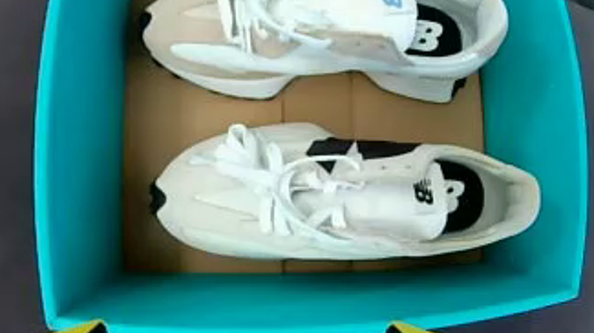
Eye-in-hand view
**Question:** How far apart, point to point, are the insole at (437, 44) and the shoe at (287, 191)?
A) 7 inches B) 15 inches
**Answer:** A

**Question:** Jaw opening for the shoe at (287, 191)?
A) 5 inches B) 3 inches
**Answer:** B

**Question:** I'd like the distance from the camera to the insole at (437, 44).
A) 18 inches B) 11 inches
**Answer:** B

**Question:** Tell me the distance from the camera to the shoe at (287, 191).
A) 10 inches B) 7 inches
**Answer:** A

